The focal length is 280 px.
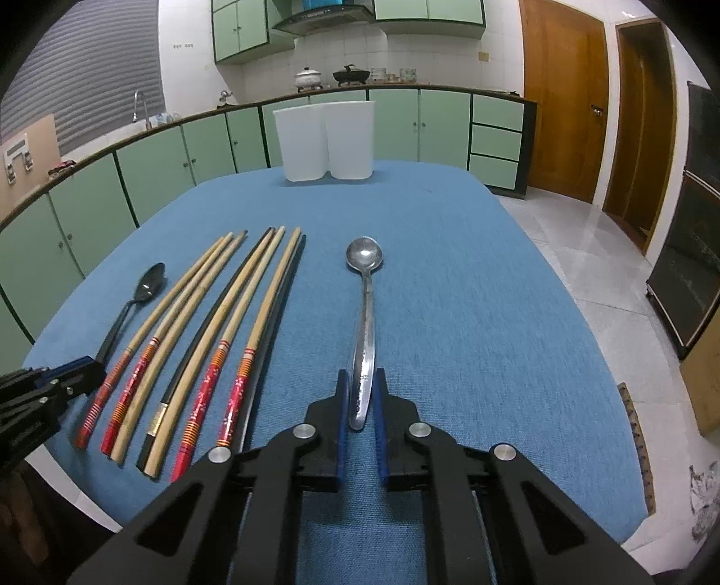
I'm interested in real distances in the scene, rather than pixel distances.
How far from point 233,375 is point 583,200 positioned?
3097mm

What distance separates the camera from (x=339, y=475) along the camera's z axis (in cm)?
6.4

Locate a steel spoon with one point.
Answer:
(366, 306)

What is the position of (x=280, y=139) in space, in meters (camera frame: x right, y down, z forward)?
(-0.124, -0.258, 0.359)

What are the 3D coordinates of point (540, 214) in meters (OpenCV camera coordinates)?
(1.242, -0.629, 1.529)

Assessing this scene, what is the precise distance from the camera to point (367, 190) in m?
0.344

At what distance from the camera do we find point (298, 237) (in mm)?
246

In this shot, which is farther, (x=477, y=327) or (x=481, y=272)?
(x=481, y=272)

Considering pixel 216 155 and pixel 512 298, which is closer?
pixel 512 298

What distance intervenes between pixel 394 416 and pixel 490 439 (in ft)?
0.182

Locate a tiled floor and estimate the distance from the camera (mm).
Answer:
(585, 251), 1175 mm

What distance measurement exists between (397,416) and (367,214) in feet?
0.781

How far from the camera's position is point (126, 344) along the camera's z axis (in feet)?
0.516

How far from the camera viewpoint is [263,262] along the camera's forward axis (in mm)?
215

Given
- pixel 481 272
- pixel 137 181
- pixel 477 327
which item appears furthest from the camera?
pixel 137 181

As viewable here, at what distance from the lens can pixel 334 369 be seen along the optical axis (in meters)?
0.141

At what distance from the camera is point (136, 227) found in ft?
3.643

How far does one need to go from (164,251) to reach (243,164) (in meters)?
2.026

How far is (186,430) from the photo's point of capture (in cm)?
10.7
